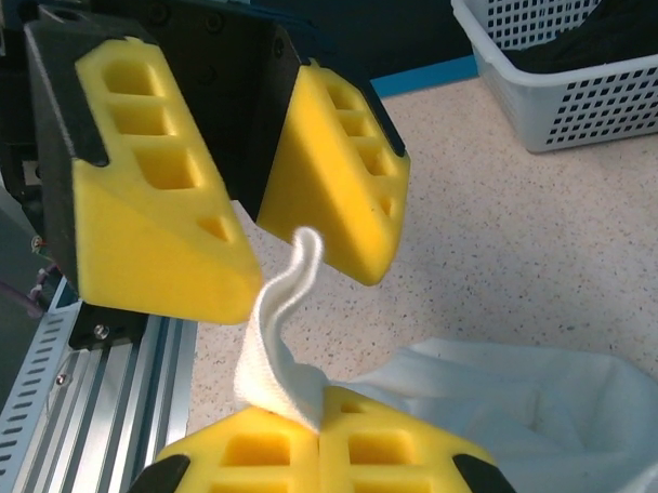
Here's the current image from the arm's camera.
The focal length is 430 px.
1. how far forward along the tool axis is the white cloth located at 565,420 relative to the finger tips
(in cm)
10.6 centimeters or so.
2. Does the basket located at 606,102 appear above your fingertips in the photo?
Yes.
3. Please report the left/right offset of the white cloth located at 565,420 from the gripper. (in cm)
14.3 centimeters right, more or less.
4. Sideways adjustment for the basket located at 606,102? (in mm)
Roughly 261 millimeters right for the basket located at 606,102.
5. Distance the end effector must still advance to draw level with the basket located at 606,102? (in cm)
The basket located at 606,102 is 33.1 centimeters ahead.
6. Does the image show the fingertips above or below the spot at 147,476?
The fingertips appear above the spot at 147,476 in the image.
